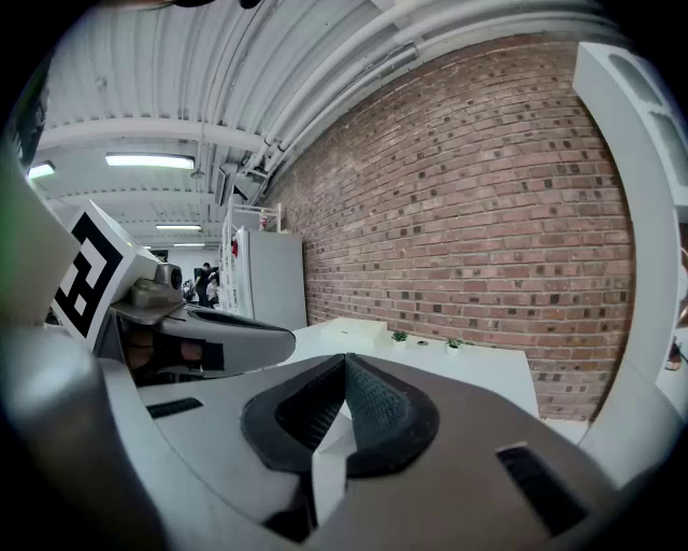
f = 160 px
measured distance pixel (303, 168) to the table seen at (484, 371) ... 222.1 cm
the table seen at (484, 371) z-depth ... 43.0 cm
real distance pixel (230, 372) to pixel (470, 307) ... 87.3 cm
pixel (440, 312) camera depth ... 75.4 cm
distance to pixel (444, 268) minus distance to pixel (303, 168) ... -90.9 cm
